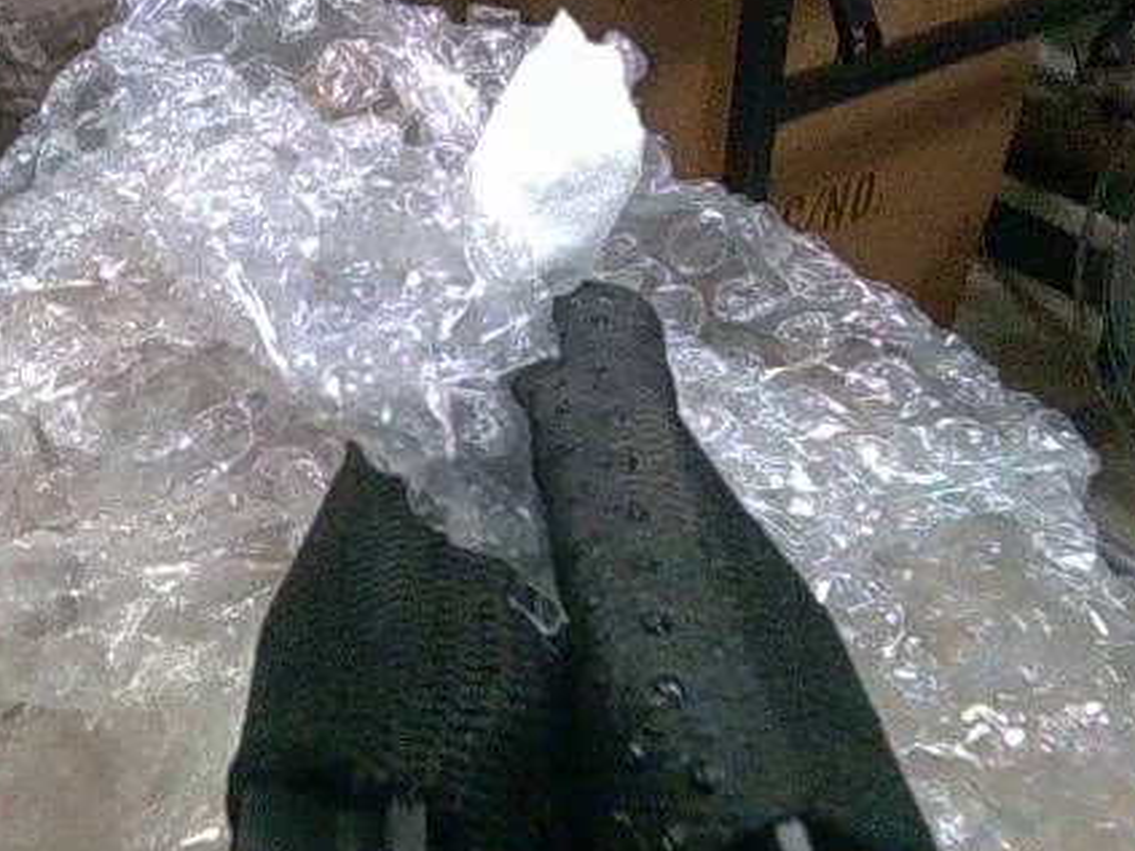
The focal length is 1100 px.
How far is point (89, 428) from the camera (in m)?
0.105
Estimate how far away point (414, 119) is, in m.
0.096
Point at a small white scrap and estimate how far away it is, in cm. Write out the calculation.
Pixel: (559, 143)
Edges: (489, 116), (631, 187)
Size in pixels = √((631 − 489)² + (187 − 116)²) = 159 px
True size ≈ 1.3 cm
Depth = focal length × true size / size in pixels = 1100 × 1.3 / 159 = 9.0 cm
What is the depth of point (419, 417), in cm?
6.9
